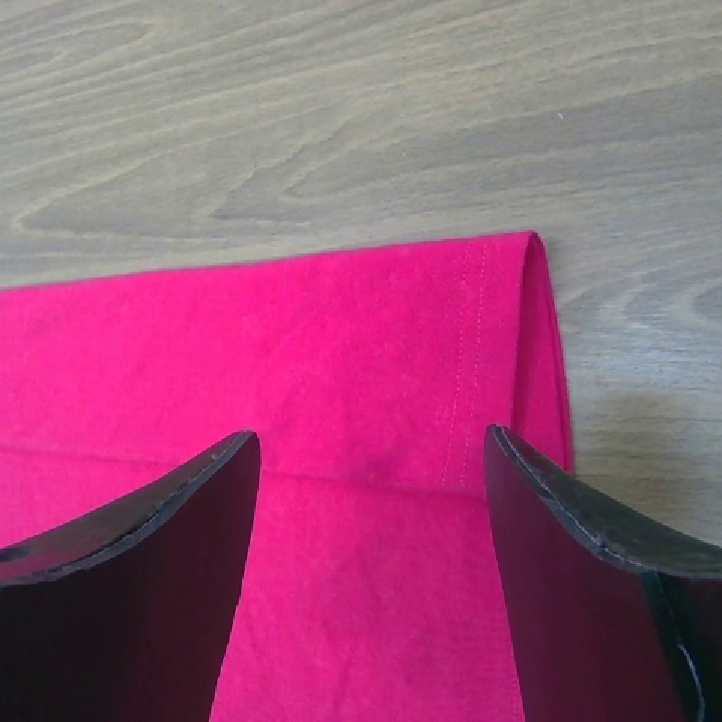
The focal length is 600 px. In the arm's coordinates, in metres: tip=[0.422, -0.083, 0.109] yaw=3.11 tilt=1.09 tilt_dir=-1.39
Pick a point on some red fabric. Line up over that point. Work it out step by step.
Red fabric: pixel (369, 364)
Where the gripper would land: (453, 451)
Offset right in the image: about -0.032 m
Offset up in the image: about 0.033 m
Image right, in the arm's axes = (cos(yaw), sin(yaw)) = (cos(3.11), sin(3.11)) = (-1.000, 0.032)
Image up, in the arm's axes = (-sin(yaw), cos(yaw)) = (-0.032, -1.000)
Move = offset right * image right + offset up * image up = -0.032 * (-1.000, 0.032) + 0.033 * (-0.032, -1.000) = (0.031, -0.034) m
Goal = tip + move = (0.422, -0.083) + (0.031, -0.034) = (0.453, -0.117) m
Length of the move = sqrt(0.031^2 + (-0.034)^2) = 0.046 m
Lined up before moving (within 0.02 m)? 0.046 >= 0.02, so no
